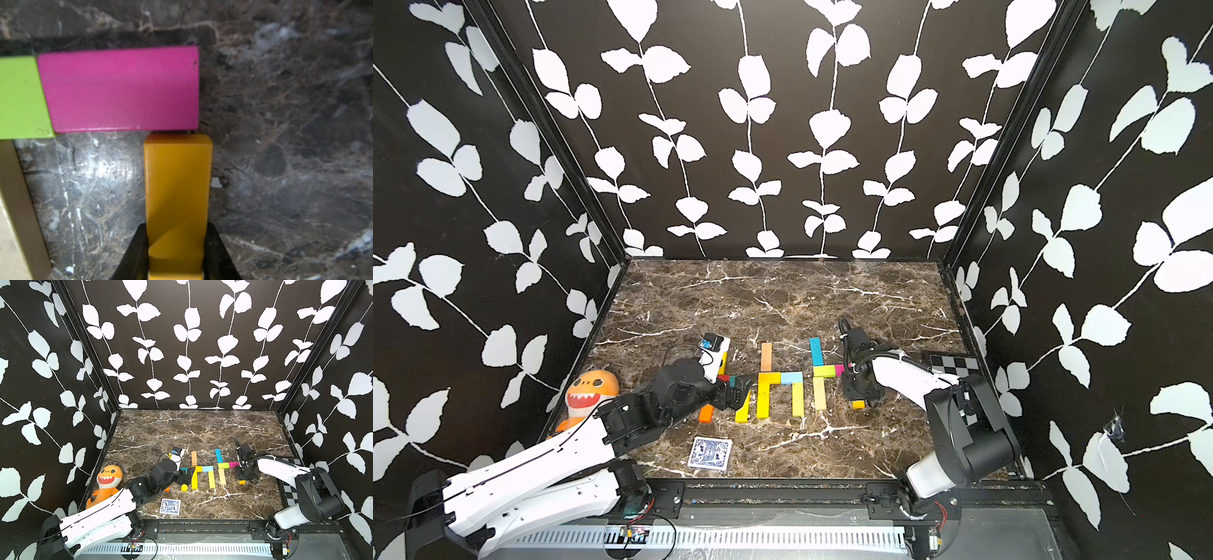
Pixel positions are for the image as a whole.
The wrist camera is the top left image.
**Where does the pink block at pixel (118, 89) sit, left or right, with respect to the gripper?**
Left, that's it.

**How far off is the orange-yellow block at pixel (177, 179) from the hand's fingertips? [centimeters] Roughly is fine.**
roughly 4 cm

